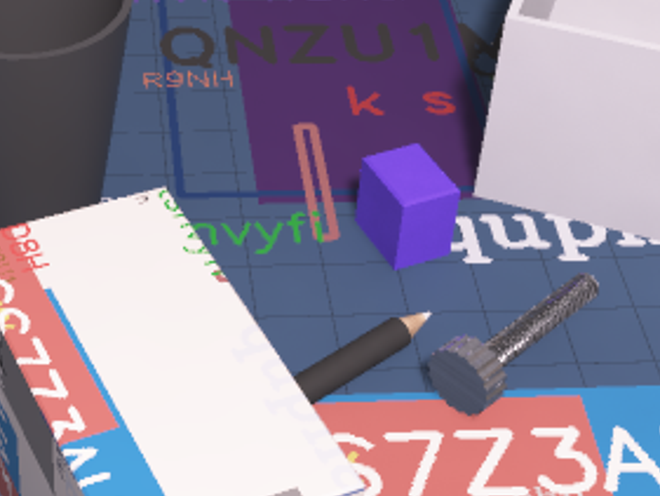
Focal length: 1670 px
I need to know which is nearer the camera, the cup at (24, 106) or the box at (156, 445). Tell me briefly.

The box is the nearer one.

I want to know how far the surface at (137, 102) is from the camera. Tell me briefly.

The surface at (137, 102) sits about 65.2 cm away.

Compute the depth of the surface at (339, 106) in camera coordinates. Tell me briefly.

Depth: 66.0 cm.

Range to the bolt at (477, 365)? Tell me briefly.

Somewhere near 52.5 cm.

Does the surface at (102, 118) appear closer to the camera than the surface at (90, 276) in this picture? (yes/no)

No.

